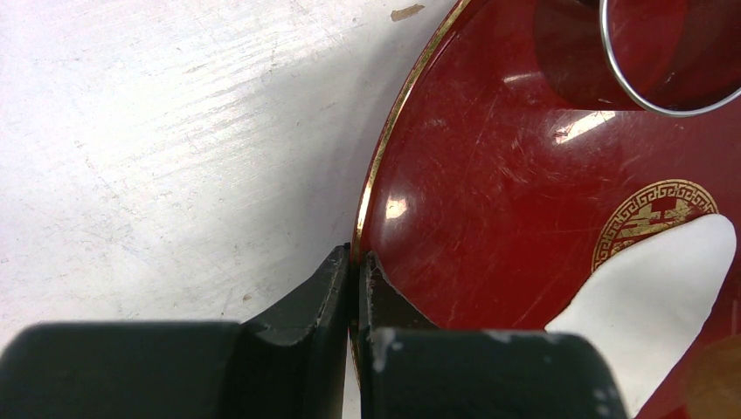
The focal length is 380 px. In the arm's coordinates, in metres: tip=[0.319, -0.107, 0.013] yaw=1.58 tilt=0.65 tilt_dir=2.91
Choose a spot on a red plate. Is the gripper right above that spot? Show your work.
Red plate: pixel (523, 182)
Spot straight below the gripper: (353, 253)
Offset right in the picture ≈ 0.073 m
Offset up in the picture ≈ 0.027 m
Picture right, in the arm's axes = (cos(yaw), sin(yaw)) = (cos(1.58), sin(1.58)) = (-0.009, 1.000)
Picture up, in the arm's axes = (-sin(yaw), cos(yaw)) = (-1.000, -0.009)
Move = offset right × picture right + offset up × picture up = 0.073 × (-0.009, 1.000) + 0.027 × (-1.000, -0.009) = (-0.028, 0.073) m
Target = tip + move = (0.319, -0.107) + (-0.028, 0.073) = (0.291, -0.034) m
Distance to move = √((-0.028)² + 0.073²) = 0.078 m
Lined up (within 0.02 m)? 0.078 ≥ 0.02, so no
